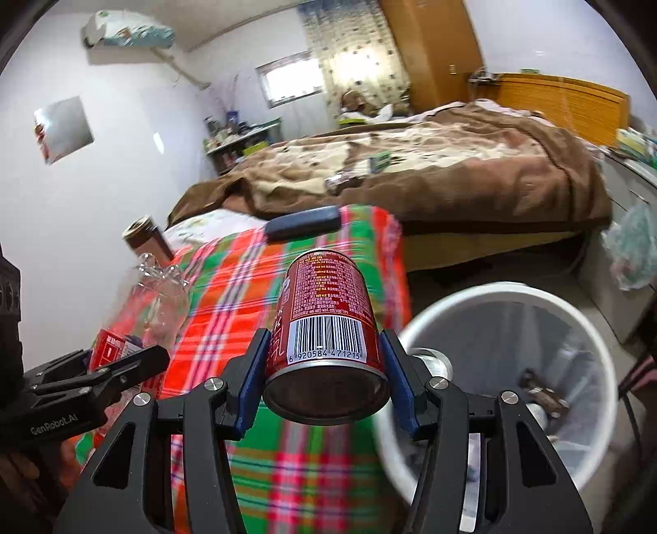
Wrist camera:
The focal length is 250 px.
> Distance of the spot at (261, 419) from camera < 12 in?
Yep
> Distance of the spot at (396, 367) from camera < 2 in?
Nope
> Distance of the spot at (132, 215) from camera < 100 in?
Yep
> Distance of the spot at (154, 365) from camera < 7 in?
Yep
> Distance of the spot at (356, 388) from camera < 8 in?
Yep
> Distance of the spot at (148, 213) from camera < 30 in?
Nope
